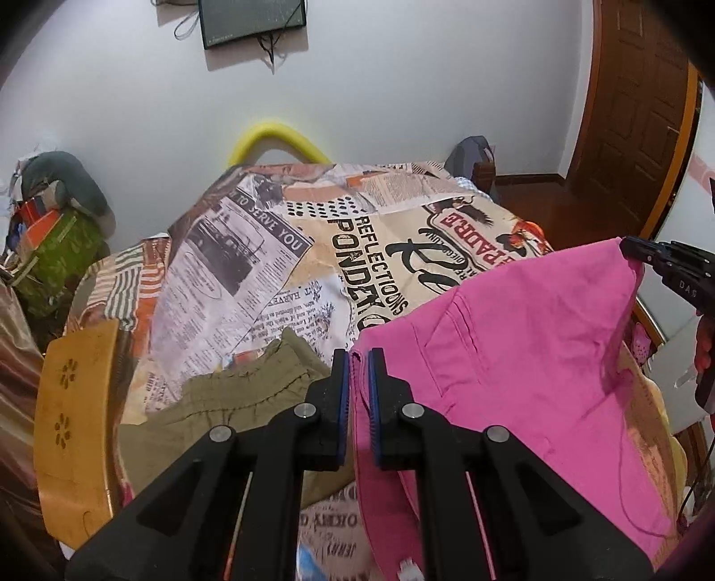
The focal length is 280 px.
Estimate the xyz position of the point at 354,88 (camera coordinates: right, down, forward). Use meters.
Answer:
(-0.022, -0.884, 0.982)

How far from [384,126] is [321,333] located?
1177 millimetres

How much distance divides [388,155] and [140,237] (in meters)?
1.396

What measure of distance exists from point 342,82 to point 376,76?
0.522ft

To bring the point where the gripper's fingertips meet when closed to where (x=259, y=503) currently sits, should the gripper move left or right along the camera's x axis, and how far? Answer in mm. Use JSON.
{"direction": "left", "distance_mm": 21}

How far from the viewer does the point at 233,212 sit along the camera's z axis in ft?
1.404

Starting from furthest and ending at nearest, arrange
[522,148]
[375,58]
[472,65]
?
[522,148] → [472,65] → [375,58]

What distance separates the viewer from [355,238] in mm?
437

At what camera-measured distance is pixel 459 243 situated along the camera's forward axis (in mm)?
410

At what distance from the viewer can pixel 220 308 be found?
1.221 feet

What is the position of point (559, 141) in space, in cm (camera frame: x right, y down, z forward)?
(153.6, -112.2, 146.3)

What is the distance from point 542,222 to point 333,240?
5.025 ft

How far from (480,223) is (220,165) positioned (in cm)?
113.6

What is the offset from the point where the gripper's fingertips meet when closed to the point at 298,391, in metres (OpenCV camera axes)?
(-0.068, 0.082, 0.158)

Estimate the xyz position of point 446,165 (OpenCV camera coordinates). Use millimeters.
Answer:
(473, -665, 1335)

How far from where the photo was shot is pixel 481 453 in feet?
0.203

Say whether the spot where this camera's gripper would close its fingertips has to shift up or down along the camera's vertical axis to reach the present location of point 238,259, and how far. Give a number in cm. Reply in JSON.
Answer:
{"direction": "up", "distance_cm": 8.0}

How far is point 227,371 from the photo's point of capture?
31.7cm

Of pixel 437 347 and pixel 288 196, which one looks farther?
pixel 288 196

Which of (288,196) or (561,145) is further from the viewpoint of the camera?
(561,145)

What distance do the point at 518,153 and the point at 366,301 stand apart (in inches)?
71.22

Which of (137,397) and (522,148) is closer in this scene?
(137,397)

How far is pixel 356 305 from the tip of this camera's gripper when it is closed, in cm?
23.0

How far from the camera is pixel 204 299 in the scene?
1.223 feet

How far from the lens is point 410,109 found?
1.123 meters

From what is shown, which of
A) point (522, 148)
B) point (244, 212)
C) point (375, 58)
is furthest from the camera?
point (522, 148)

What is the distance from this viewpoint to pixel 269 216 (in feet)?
1.386
